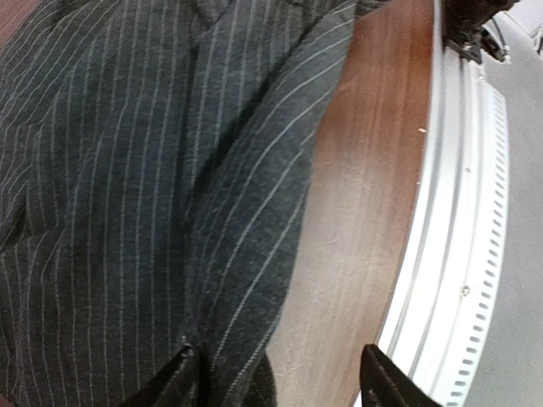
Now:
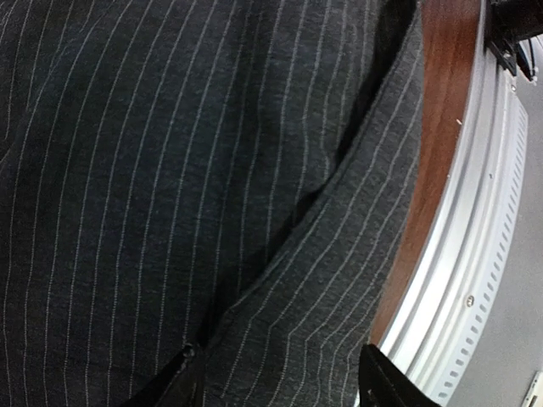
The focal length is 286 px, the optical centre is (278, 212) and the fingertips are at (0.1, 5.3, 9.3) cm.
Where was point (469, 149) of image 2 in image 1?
[438, 150]
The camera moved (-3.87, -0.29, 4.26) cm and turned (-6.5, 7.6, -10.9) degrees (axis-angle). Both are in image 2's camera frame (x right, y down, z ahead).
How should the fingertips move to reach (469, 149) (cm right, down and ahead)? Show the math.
In image 1: (438, 150)
Lens distortion: too large to triangulate
Depth by eye ~ 21.3 cm
Right of the camera ~ 17.1 cm
Down from the camera ~ -5.6 cm
From the fingertips = (right, down, depth) - fingertips = (17.1, -5.6, 21.3) - (0.1, 5.3, 9.3) = (17.0, -10.9, 12.0) cm
Is that point where the fingertips would close? no
